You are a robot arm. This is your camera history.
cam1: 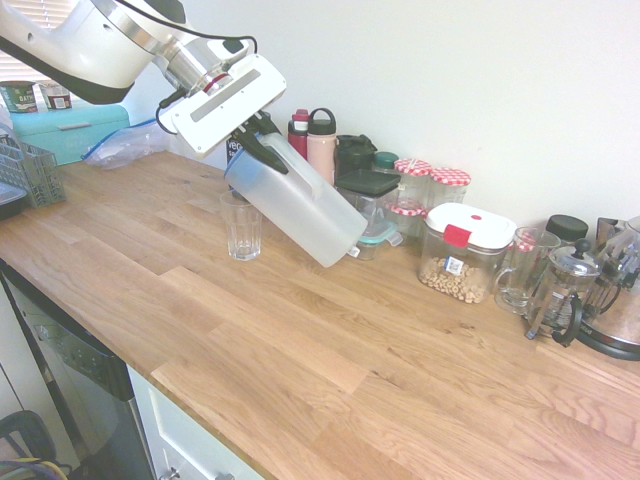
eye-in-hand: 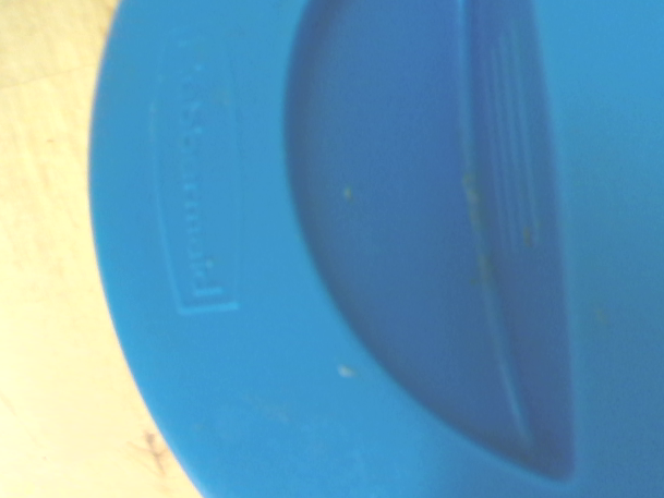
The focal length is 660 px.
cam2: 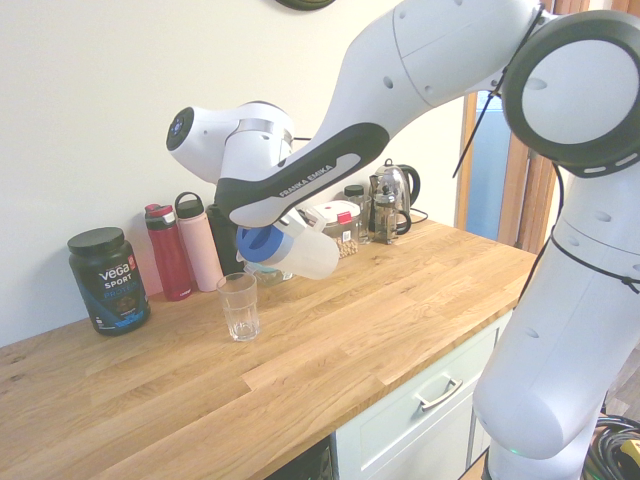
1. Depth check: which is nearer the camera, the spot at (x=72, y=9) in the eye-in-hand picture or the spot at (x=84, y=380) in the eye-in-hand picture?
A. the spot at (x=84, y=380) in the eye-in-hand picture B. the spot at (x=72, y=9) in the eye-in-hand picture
B
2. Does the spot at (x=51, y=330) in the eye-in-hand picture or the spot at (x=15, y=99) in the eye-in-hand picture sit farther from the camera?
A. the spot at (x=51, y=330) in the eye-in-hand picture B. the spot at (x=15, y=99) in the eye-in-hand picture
A
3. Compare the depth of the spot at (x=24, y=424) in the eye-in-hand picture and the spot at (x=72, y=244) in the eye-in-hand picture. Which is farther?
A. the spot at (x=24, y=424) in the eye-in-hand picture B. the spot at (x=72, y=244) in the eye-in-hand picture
A
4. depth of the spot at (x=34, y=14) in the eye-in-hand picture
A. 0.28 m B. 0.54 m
A
